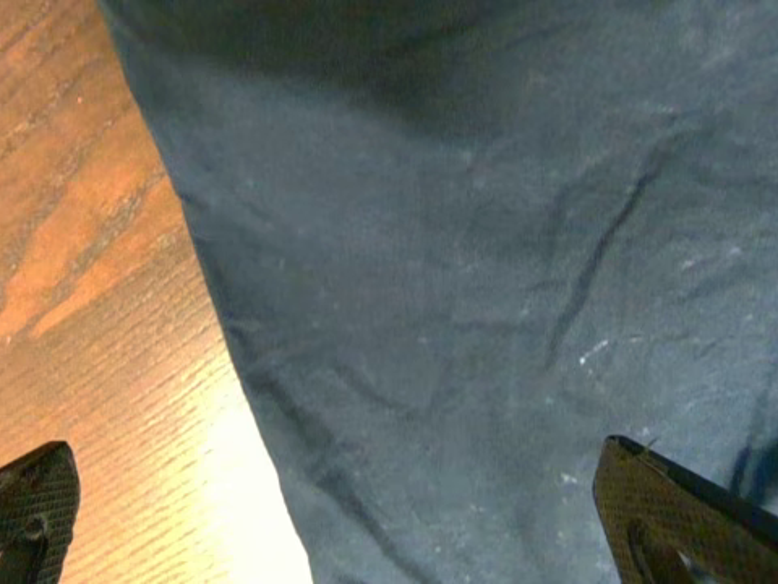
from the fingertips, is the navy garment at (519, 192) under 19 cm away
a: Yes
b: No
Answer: a: Yes
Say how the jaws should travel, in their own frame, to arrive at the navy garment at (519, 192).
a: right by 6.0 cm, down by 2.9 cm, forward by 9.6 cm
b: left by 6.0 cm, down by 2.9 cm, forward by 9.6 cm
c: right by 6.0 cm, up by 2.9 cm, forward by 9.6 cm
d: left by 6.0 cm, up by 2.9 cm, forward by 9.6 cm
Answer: c: right by 6.0 cm, up by 2.9 cm, forward by 9.6 cm
